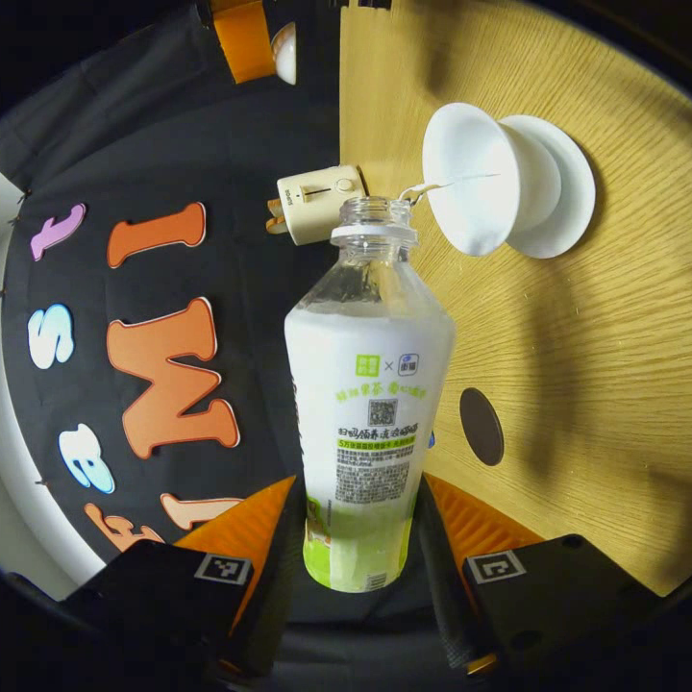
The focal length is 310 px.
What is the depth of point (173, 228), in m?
0.641
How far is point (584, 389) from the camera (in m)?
0.159
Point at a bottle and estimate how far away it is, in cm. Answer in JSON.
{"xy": [369, 323], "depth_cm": 7.9}
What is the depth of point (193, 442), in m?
0.611
